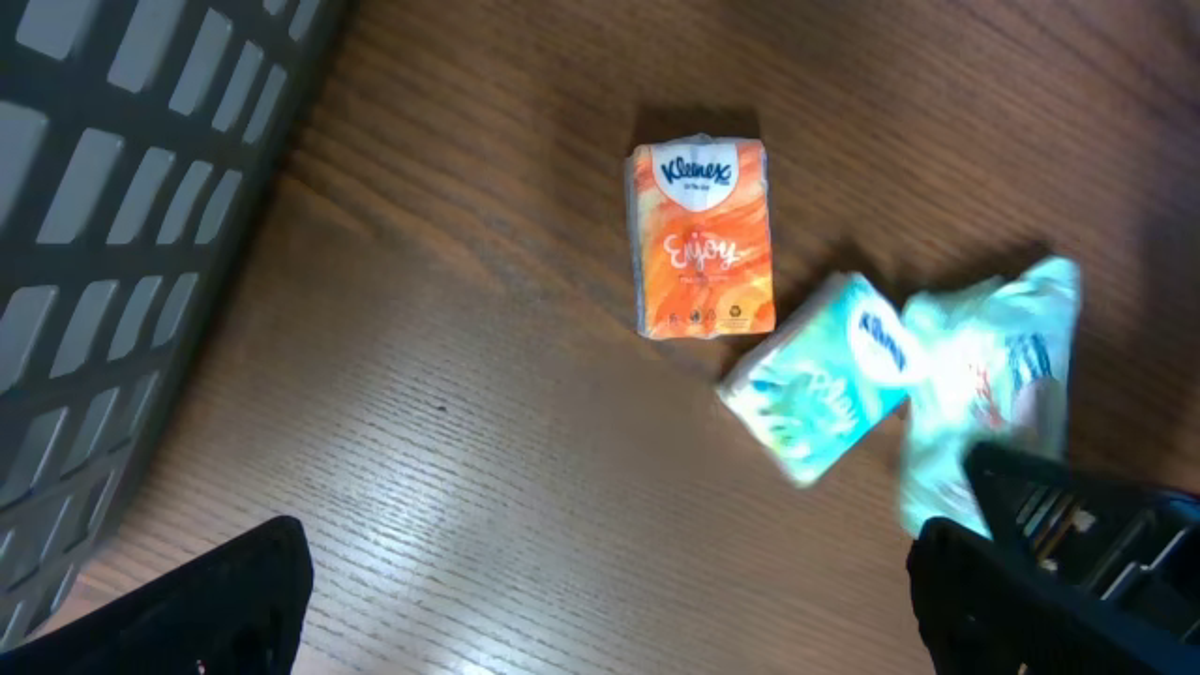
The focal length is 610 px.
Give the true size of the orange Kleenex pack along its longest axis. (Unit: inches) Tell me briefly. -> I make the orange Kleenex pack about 3.0 inches.
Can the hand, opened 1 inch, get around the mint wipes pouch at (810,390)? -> Nope.
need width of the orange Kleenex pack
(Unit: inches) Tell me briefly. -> roughly 2.1 inches
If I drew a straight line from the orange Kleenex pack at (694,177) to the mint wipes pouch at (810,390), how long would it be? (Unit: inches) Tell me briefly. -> Estimated: 3.7 inches.
